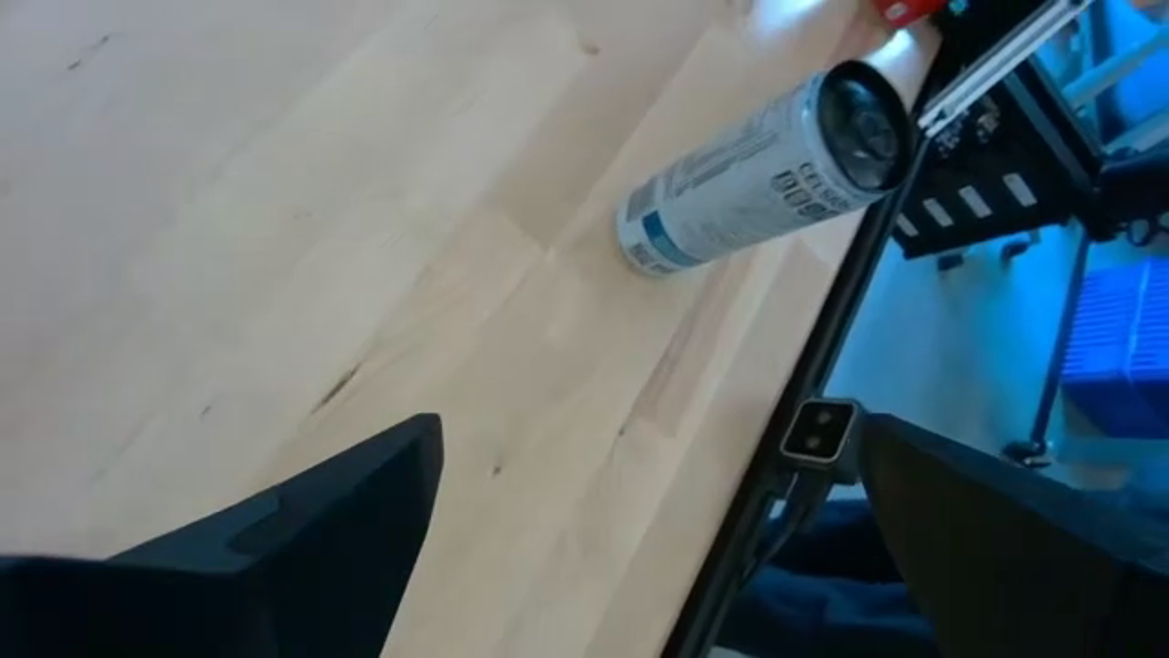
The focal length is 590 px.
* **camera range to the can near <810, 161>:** 9 inches.
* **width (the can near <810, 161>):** 2 inches.
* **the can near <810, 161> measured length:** 6 inches.
